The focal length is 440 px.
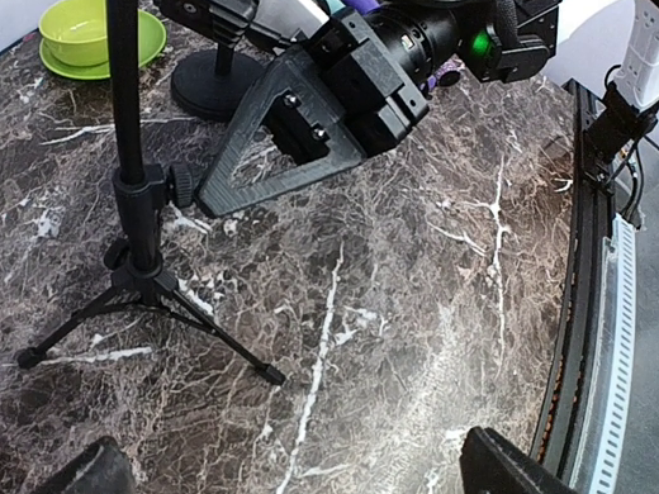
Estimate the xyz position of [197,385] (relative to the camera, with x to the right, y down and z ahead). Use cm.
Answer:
(-9.2, 9.9, 28.8)

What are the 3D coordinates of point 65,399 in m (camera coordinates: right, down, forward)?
(-0.181, 0.109, 0.251)

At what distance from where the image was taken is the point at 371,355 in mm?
339

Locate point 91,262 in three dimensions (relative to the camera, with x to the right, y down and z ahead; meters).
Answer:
(-0.185, 0.014, 0.306)

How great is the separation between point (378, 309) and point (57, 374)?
0.256 meters

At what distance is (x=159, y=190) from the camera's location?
19.2 centimetres

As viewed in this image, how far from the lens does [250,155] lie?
1.321 feet

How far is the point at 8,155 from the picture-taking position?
32.5 cm

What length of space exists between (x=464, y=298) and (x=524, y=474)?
333 mm

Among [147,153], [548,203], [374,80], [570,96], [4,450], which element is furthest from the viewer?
[570,96]

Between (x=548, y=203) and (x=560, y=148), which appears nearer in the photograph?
(x=548, y=203)

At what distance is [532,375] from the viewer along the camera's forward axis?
37.1 centimetres

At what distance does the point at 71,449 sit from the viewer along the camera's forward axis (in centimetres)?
23.7

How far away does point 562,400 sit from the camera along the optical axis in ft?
1.200

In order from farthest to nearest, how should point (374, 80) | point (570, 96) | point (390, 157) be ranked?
point (570, 96)
point (390, 157)
point (374, 80)

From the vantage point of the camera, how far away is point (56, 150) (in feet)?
1.125

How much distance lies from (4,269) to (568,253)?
575 mm

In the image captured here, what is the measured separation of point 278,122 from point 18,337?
24.6 cm

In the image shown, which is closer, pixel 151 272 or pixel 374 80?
pixel 374 80

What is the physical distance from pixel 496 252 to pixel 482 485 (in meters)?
0.378

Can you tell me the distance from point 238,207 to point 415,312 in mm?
224

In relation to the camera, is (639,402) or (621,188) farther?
(621,188)

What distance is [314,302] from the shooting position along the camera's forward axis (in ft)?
1.141
